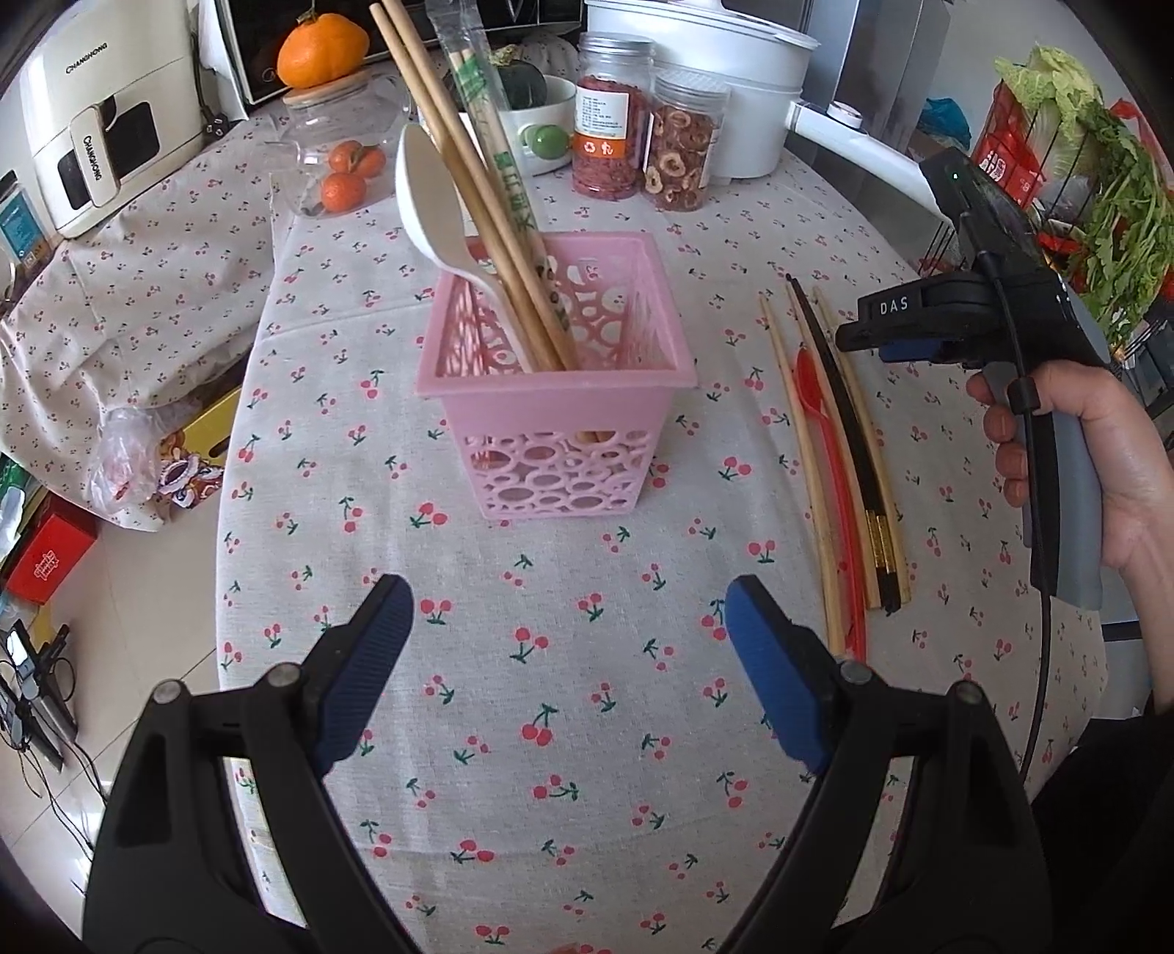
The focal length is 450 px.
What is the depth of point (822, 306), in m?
0.280
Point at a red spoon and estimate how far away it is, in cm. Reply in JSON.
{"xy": [826, 441], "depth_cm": 21.8}
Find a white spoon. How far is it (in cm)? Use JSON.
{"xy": [434, 213], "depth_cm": 12.0}
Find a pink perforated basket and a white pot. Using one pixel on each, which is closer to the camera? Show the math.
Pink perforated basket: pixel (562, 412), depth ≈ 13.0 cm
White pot: pixel (761, 117), depth ≈ 28.5 cm
Compare the depths: 13.0 < 28.5
Closer: pink perforated basket
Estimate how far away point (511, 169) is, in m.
0.130
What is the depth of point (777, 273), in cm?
29.8
